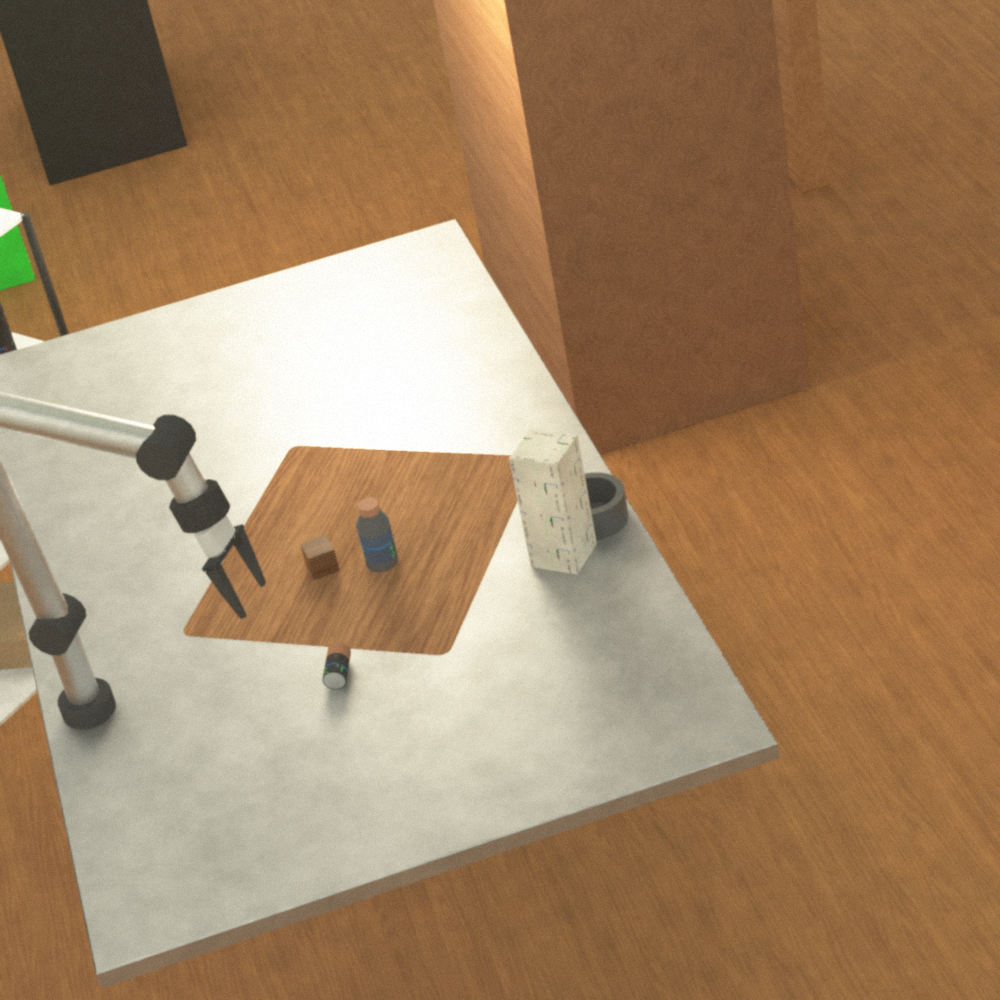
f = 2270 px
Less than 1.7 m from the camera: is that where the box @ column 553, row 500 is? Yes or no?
No
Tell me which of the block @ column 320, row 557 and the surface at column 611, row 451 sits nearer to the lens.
The block @ column 320, row 557
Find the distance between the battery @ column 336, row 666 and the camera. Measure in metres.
3.09 m
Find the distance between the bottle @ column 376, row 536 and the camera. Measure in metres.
3.26 m
